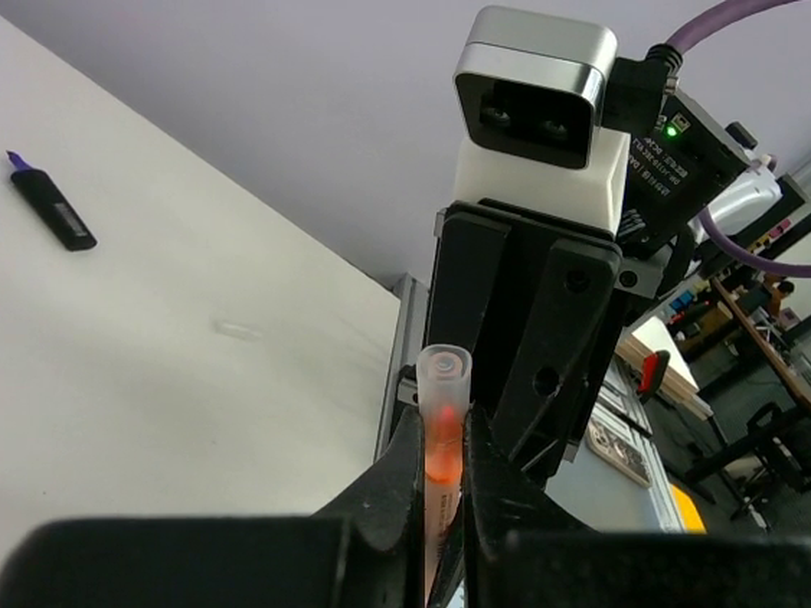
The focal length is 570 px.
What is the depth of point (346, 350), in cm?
60.8
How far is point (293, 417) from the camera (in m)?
0.493
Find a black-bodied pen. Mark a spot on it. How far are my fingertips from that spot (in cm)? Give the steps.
Where the fingertips would meet: at (444, 418), depth ≈ 14.9 cm
Black-bodied pen: at (33, 183), depth ≈ 44.1 cm
Forward = object depth - fingertip depth = 44.1 - 14.9 = 29.2 cm
Right of the fingertips ≈ -32.8 cm
Down from the fingertips ≈ -14.8 cm
Total distance = sqrt(forward^2 + right^2 + down^2) = sqrt(29.2^2 + (-32.8)^2 + (-14.8)^2) = 46.3 cm
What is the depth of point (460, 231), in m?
0.183
